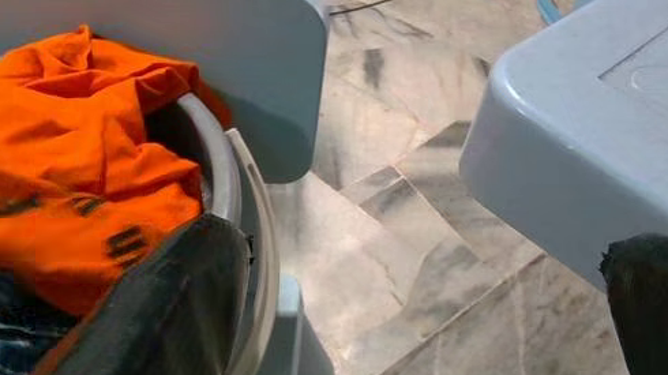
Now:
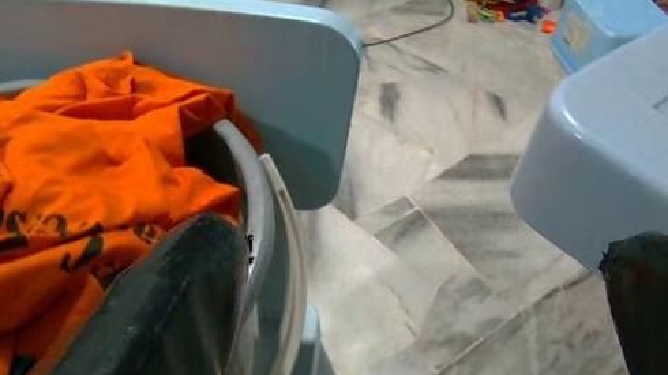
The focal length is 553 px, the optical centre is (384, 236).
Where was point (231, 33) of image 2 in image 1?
[192, 3]
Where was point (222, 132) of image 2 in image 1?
[187, 107]
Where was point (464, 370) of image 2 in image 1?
[450, 337]
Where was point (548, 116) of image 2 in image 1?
[491, 89]
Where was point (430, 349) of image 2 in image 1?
[416, 318]
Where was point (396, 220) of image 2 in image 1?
[381, 189]
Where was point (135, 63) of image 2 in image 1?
[94, 37]
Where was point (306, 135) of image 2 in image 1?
[276, 107]
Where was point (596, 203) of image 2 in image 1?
[540, 178]
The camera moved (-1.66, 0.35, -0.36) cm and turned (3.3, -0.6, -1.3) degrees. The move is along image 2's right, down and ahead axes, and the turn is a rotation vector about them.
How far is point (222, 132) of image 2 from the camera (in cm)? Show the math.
Match in image 1: (187, 107)
Lens distortion: small
Without the rotation = (187, 107) rotated by (-3.3, 0.6, 1.3) degrees = (198, 136)
Disparity in x = 198 - 222 = -24 px
Pixels from centre = 198 - 384 = -186 px
Depth = (focal length * move right - pixels from centre * move ahead) / disparity = (553 * (-1.66) - (-186) * (-0.36)) / (-24) = (-917.98 - 66.96) / (-24) = -984.94 / (-24) = 41.0 cm
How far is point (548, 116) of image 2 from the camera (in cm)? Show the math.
Match in image 1: (491, 89)
Lens distortion: small
Without the rotation = (491, 89) rotated by (-3.3, 0.6, 1.3) degrees = (498, 125)
Disparity in x = 498 - 548 = -50 px
Pixels from centre = 498 - 384 = 114 px
Depth = (focal length * move right - pixels from centre * move ahead) / disparity = (553 * (-1.66) - 114 * (-0.36)) / (-50) = (-917.98 - (-41.04)) / (-50) = -876.94 / (-50) = 17.5 cm
